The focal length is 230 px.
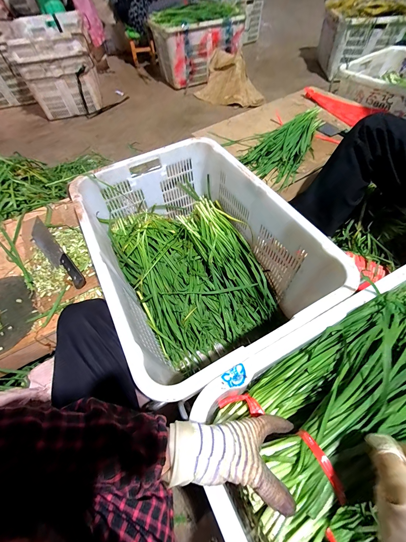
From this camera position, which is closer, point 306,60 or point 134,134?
point 134,134

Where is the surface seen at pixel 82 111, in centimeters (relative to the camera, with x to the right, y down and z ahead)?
(-77.2, -101.7, 148.2)

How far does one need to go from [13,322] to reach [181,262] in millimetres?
443

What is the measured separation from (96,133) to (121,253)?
1066 millimetres

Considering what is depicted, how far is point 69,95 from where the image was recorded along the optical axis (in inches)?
54.20

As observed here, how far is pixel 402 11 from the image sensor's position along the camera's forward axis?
1266 millimetres

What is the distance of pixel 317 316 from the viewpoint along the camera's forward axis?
40.5cm

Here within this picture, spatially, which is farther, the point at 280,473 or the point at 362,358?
the point at 362,358

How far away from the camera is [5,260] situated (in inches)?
24.46

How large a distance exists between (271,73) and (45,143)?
1.573m

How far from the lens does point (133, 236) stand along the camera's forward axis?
734 millimetres

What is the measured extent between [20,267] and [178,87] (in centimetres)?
161.4

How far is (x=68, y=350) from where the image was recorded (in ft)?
1.269

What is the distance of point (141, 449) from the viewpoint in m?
0.238

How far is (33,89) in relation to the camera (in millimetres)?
1351

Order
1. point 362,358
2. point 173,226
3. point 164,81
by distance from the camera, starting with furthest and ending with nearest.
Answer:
point 164,81
point 173,226
point 362,358

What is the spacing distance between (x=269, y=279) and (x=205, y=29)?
5.394 feet

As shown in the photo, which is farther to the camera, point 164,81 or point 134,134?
point 164,81

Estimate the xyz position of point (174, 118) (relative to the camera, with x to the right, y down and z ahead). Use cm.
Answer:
(-17.4, -92.5, 141.1)

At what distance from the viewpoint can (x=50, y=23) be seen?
1.390 m

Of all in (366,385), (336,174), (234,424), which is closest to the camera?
(234,424)

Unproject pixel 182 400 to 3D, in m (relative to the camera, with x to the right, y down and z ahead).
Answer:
(-0.031, 0.199, 0.357)

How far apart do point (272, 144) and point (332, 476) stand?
33.64 inches
